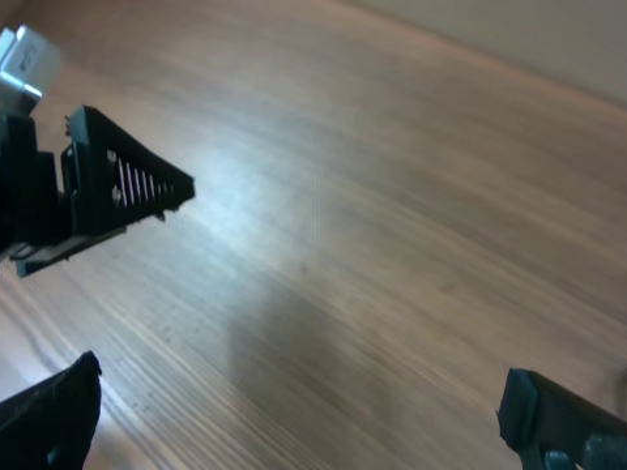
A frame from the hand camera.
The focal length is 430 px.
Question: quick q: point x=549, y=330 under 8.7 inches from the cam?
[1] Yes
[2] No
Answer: 2

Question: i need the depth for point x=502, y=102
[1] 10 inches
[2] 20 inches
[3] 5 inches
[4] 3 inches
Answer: 2

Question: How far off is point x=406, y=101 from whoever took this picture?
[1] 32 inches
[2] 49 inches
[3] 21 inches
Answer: 3

